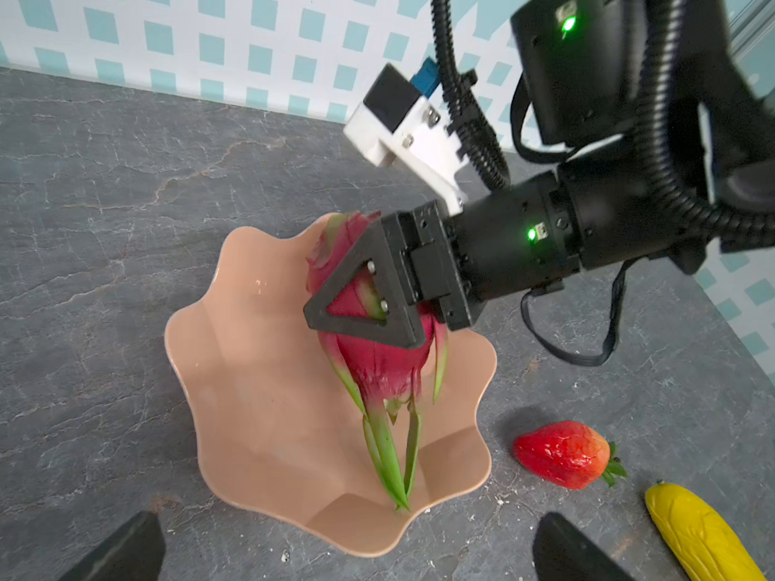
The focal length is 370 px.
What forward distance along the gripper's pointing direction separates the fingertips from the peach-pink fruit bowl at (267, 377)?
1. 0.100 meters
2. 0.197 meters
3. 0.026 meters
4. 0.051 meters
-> 2
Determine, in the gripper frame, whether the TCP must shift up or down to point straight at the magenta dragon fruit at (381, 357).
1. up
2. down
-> 2
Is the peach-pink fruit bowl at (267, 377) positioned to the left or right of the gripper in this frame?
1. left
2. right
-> 1
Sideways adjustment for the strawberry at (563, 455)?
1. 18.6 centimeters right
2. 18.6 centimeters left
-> 1
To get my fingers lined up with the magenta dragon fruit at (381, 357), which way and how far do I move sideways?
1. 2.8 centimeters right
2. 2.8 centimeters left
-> 1
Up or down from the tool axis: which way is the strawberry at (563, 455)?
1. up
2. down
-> 2
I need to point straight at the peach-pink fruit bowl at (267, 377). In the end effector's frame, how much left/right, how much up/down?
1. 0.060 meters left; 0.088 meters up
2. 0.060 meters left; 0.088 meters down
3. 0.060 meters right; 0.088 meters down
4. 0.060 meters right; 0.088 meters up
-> 2
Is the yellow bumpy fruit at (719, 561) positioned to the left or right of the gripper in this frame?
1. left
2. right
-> 2
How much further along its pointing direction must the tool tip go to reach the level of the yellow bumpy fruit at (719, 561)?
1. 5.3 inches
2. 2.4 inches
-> 1
